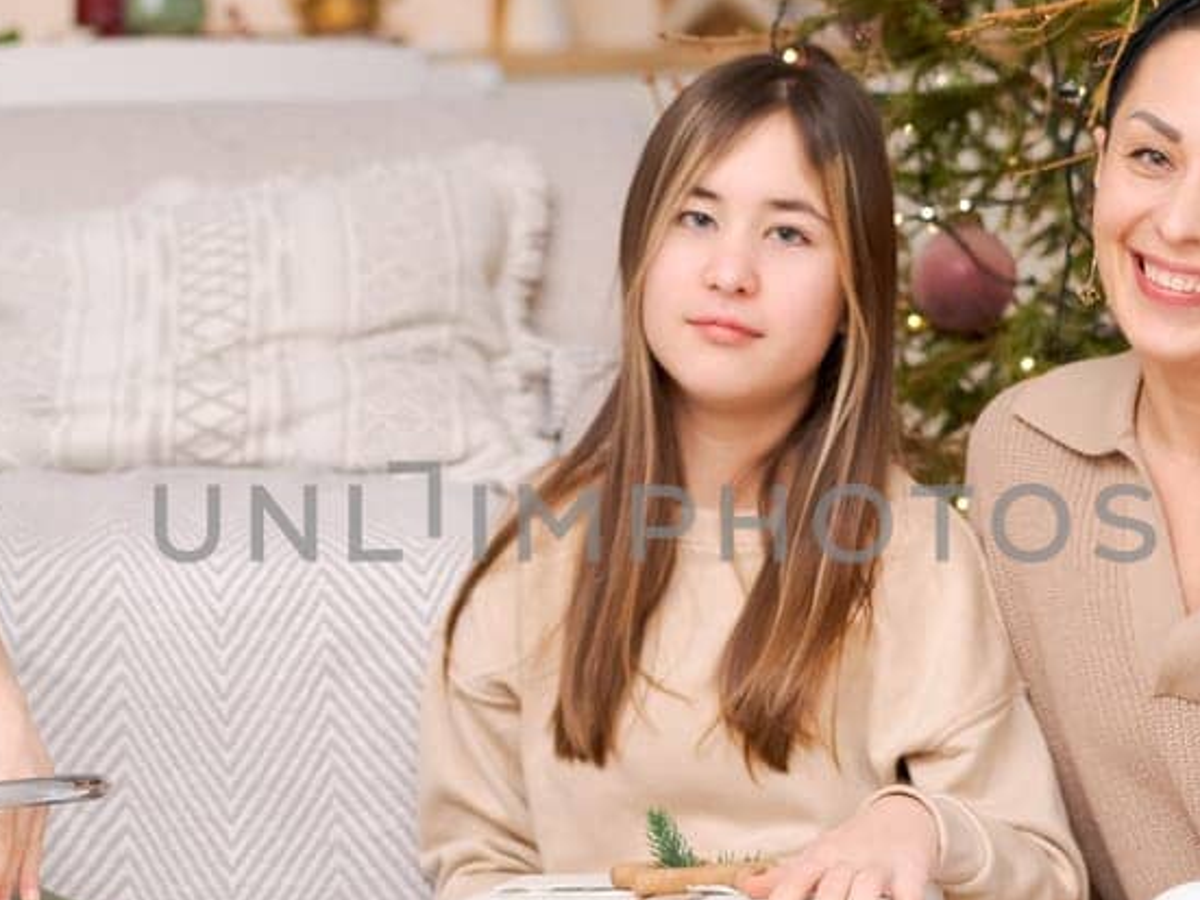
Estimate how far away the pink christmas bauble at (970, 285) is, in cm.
225.8
